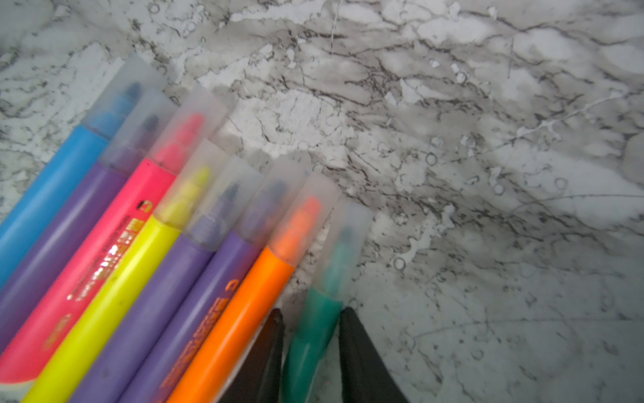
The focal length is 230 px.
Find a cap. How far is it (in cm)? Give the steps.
Pixel: (222, 200)
Edge pixels: (206, 193), (239, 215)
Span in the image = √((239 - 206)² + (215 - 193)²) = 40 px
Actual span ≈ 1.6 cm
Distance from the camera = focal length · actual span / span in the image = 230 · 1.6 / 40 = 9.2 cm
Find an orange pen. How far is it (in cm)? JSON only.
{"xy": [202, 382], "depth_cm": 8.2}
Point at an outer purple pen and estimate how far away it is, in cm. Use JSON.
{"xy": [50, 254], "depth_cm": 8.5}
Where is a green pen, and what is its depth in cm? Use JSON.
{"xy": [352, 216], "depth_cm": 10.1}
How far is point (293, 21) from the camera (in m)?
0.11
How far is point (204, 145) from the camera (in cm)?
9.8
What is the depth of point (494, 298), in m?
0.10
